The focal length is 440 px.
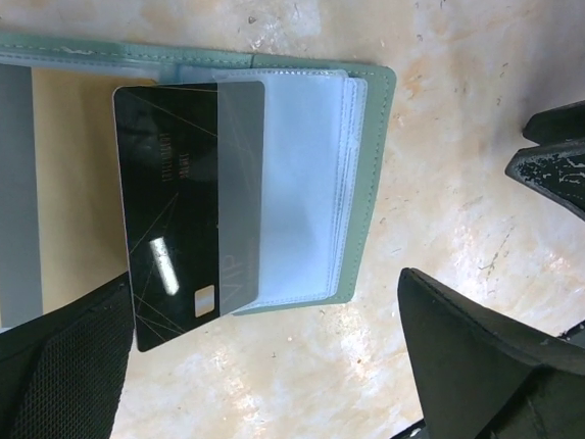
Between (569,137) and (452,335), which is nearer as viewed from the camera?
(452,335)

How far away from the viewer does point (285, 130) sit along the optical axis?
0.158 m

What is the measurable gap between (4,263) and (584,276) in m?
0.324

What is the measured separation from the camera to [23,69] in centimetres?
12.5

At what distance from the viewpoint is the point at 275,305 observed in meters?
0.192

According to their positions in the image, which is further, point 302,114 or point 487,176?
point 487,176

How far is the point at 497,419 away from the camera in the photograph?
0.086m

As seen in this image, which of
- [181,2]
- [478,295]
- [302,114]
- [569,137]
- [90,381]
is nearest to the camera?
[90,381]

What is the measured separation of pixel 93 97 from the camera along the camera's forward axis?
13.4 centimetres

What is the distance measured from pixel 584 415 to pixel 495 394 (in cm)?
2.5

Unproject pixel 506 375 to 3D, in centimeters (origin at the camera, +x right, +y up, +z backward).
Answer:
(4.0, -2.9, -8.3)

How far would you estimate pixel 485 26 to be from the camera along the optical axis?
0.615 ft

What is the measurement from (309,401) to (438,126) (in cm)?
15.2

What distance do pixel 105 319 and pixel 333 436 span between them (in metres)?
0.185

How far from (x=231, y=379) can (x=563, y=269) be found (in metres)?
0.215

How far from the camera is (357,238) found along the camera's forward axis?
0.198 m

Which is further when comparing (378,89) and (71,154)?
(378,89)

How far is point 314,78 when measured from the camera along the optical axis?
0.158 m

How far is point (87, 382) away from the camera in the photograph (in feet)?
0.333

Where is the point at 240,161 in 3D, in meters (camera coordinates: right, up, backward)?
(-0.018, 0.020, -0.150)

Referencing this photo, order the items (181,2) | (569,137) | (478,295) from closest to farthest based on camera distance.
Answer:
1. (181,2)
2. (569,137)
3. (478,295)

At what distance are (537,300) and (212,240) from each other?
0.226m

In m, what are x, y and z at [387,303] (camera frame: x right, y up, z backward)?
(0.048, -0.043, -0.228)
